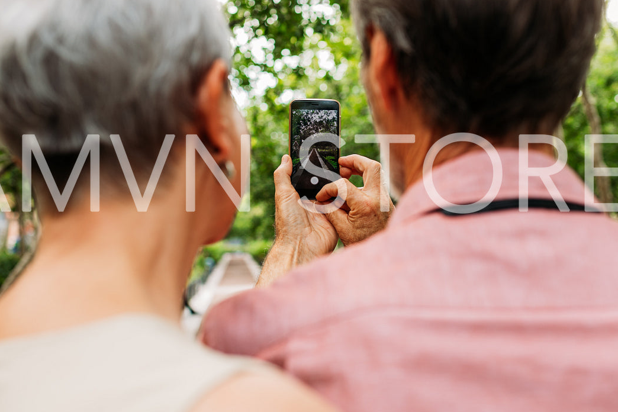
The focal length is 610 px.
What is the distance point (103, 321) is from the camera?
85 cm

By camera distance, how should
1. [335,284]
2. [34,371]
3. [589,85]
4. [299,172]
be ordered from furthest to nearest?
1. [589,85]
2. [299,172]
3. [335,284]
4. [34,371]

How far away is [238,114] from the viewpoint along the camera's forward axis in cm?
119

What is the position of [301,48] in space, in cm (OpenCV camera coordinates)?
(-10, -185, 713)

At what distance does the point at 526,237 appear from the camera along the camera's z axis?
3.22 feet

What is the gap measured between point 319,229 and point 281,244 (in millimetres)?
165

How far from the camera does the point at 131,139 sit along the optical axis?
948 millimetres

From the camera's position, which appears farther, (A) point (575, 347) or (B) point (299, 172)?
(B) point (299, 172)

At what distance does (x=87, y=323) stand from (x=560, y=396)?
2.26ft

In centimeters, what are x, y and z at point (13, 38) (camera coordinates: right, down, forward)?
(-43, -25, 88)

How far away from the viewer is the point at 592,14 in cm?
106

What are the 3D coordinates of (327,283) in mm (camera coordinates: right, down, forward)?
(29, 124, 986)

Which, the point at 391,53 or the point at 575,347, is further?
the point at 391,53

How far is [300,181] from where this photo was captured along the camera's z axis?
7.07 feet

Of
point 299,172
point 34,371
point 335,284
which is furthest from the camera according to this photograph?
point 299,172

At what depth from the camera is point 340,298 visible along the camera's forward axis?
95 centimetres

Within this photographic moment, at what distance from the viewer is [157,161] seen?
98 cm

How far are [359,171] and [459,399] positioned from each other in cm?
143

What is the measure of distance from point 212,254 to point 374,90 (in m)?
33.9

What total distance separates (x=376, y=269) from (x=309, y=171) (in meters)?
1.21

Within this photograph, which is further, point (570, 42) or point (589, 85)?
point (589, 85)

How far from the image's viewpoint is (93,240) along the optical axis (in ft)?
3.08

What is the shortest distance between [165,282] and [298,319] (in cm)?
23
